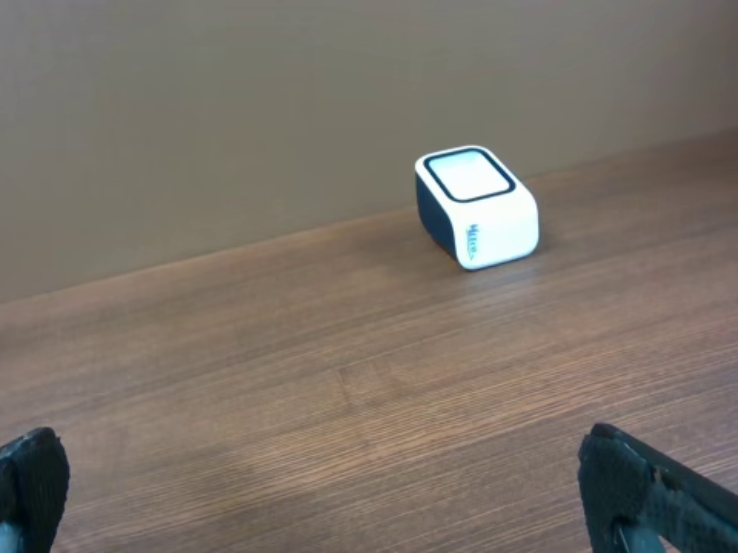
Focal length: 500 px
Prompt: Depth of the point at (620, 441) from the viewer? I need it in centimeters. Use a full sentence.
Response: The z-distance from the camera to the point at (620, 441) is 8.8 cm.

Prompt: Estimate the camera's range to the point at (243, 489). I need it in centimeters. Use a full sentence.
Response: The z-distance from the camera to the point at (243, 489) is 30.4 cm.

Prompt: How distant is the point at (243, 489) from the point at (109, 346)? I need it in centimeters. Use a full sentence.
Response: The distance of the point at (109, 346) from the point at (243, 489) is about 23.9 cm.

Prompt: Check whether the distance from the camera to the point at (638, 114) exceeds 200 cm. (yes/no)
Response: no

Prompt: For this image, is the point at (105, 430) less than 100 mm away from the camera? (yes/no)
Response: no

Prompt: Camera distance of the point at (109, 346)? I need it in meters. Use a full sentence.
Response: Along the camera's viewing axis, the point at (109, 346) is 0.458 m out.

